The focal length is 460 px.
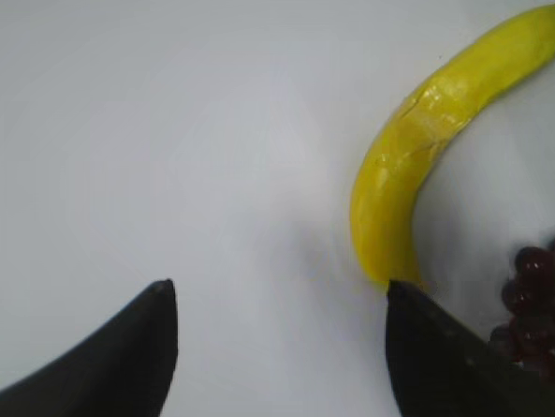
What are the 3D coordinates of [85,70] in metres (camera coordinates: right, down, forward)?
(-0.126, -0.090, 0.300)

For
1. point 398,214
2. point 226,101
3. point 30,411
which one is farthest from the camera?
point 226,101

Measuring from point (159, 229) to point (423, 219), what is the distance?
0.538 feet

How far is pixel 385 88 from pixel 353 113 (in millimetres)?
24

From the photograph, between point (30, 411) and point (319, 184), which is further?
point (319, 184)

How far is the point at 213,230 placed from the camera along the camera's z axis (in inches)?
11.48

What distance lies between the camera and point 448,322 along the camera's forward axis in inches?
3.76

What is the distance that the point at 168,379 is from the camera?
11.5 cm

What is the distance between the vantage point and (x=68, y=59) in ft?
0.987

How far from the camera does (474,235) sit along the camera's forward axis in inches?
10.57

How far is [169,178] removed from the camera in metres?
0.294

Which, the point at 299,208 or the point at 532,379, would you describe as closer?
the point at 532,379

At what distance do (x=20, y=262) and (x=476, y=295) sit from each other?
29.1 centimetres

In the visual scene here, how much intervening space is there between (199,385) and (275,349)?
55 millimetres

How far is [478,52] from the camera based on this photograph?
0.770 ft

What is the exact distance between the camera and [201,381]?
29.7 cm

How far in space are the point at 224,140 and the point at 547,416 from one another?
24.5cm

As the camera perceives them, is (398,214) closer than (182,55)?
Yes

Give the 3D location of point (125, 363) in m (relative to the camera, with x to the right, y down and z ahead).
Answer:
(-0.028, 0.029, 0.087)

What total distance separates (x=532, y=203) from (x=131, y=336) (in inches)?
9.64

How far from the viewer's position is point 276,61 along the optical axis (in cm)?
28.2

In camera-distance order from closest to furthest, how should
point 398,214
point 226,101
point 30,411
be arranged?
1. point 30,411
2. point 398,214
3. point 226,101

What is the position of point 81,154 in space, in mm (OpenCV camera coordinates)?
(-129, -36, 302)
